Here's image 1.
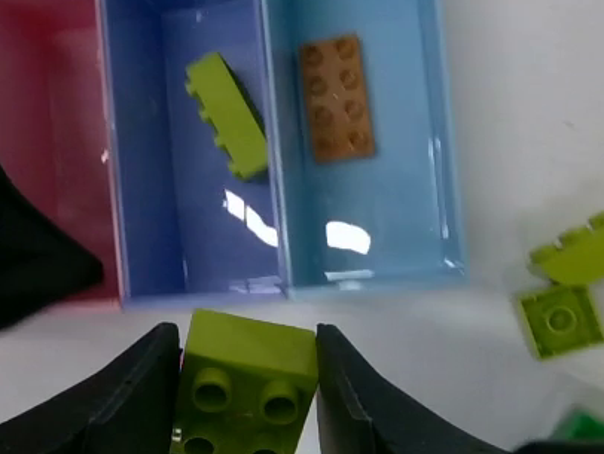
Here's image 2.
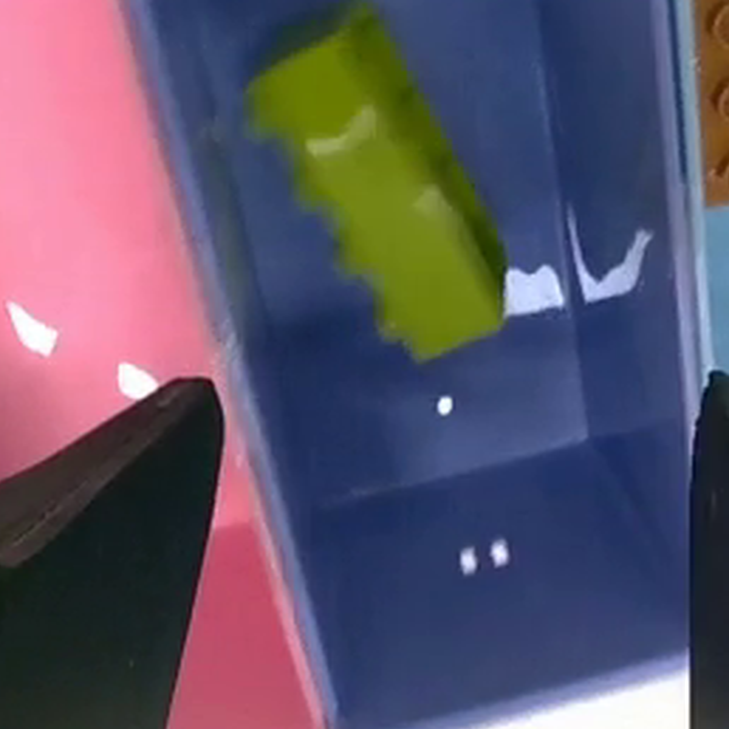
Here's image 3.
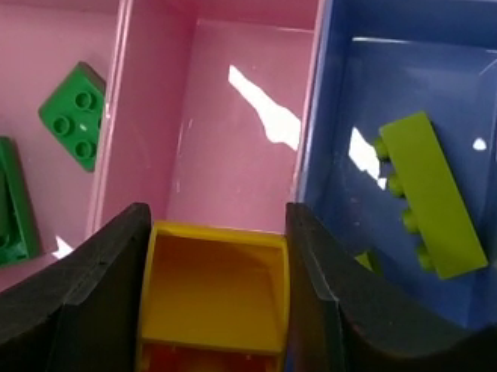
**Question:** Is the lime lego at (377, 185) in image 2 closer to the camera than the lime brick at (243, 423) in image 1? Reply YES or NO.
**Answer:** NO

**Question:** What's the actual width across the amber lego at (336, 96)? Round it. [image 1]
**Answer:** 3 centimeters

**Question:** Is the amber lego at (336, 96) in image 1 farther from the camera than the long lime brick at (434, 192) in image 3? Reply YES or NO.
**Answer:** YES

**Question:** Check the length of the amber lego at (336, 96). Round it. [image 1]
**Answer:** 6 centimeters

